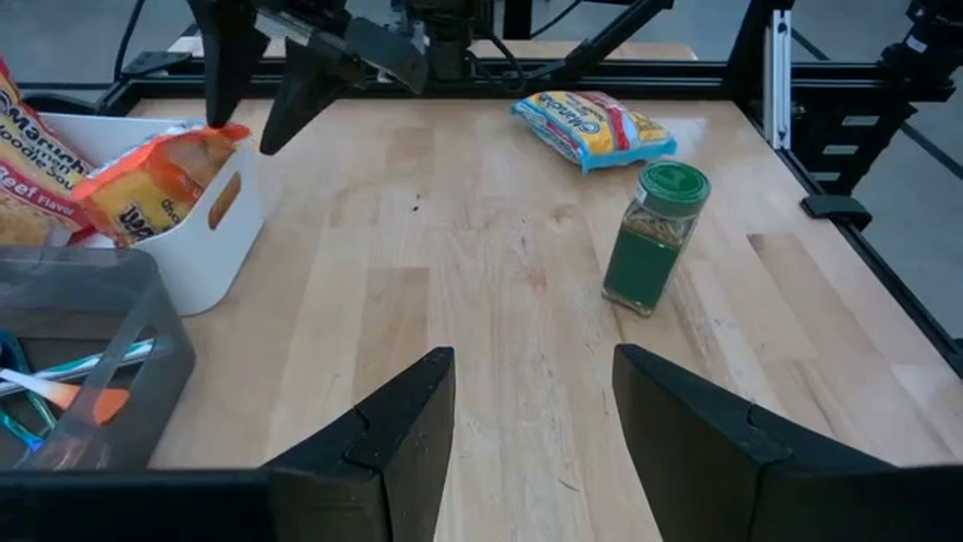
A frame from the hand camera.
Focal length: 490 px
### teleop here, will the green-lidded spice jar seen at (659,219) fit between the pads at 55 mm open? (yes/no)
yes

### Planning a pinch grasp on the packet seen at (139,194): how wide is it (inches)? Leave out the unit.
2

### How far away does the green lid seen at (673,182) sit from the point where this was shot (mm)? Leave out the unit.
304

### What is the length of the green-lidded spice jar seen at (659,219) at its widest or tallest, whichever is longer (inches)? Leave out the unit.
4

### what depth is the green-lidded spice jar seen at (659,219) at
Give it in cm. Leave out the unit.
31

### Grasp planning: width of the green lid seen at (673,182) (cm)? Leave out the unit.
4

